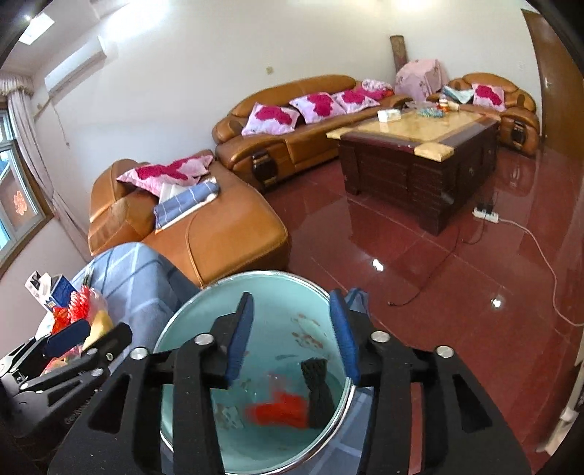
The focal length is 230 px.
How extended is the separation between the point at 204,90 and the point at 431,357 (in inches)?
109.60

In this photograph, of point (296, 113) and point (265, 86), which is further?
point (265, 86)

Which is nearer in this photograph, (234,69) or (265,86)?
(234,69)

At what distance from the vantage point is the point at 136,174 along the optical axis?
118.1 cm

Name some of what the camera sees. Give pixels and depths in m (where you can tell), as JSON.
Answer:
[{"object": "power strip", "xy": [485, 214]}, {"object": "red net bag", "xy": [279, 409]}, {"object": "teal bin", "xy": [204, 322], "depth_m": 0.263}]

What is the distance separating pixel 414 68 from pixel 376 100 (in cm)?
138.1

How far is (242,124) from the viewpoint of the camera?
6.630 feet

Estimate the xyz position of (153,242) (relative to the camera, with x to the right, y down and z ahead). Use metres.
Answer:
(-0.650, 0.014, 0.945)

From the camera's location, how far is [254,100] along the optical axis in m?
2.082

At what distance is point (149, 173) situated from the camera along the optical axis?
48.85 inches

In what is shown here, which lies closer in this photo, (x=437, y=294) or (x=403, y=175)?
(x=437, y=294)

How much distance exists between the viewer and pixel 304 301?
24.7 centimetres

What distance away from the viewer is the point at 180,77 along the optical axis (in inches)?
70.92

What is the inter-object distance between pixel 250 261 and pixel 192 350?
29.33 inches

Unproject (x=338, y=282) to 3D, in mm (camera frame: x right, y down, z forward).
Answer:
(220, 191, 977)

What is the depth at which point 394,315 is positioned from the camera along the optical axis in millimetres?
762

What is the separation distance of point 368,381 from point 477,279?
40.03 inches

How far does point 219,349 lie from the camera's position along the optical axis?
2.99 inches
